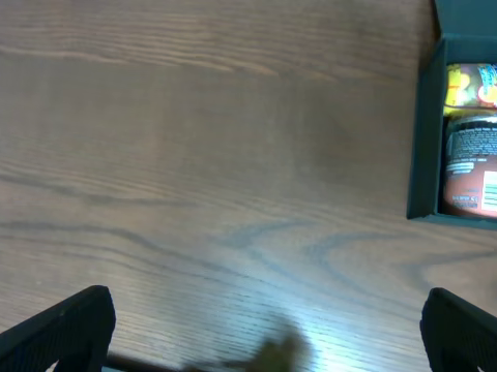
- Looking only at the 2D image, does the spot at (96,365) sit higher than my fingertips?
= no
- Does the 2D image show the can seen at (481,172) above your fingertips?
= yes
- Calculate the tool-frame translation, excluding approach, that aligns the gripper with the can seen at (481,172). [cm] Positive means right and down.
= [20.9, 5.6]
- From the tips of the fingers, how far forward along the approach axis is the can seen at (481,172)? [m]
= 0.223
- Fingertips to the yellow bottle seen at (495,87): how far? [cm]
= 36.6
